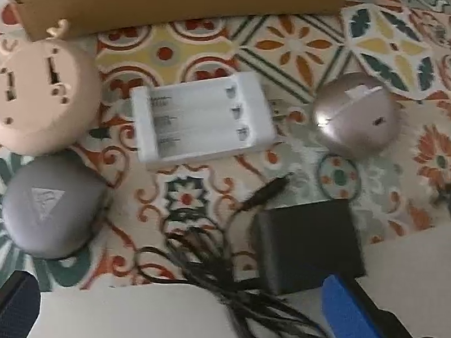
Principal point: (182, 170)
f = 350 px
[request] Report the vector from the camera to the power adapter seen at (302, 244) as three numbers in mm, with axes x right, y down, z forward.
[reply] (57, 32, 154)
